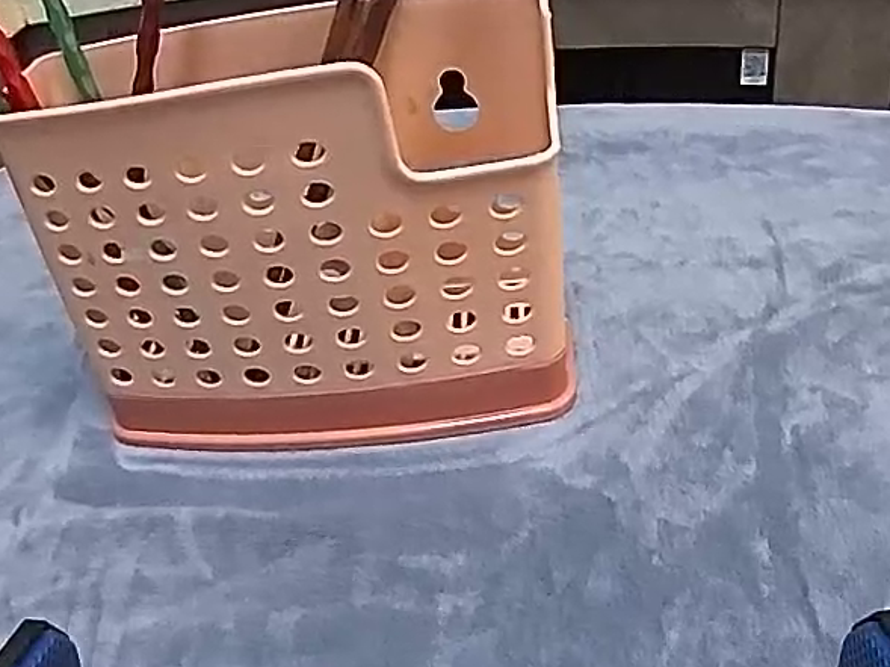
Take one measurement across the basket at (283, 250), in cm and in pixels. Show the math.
Real span ≈ 16.0 cm
Edges: (260, 13), (317, 445)
Span in the image = √((317 - 260)² + (445 - 13)²) = 436 px
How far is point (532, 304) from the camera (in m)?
0.318
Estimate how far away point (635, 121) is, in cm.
52.1
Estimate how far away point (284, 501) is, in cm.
32.8
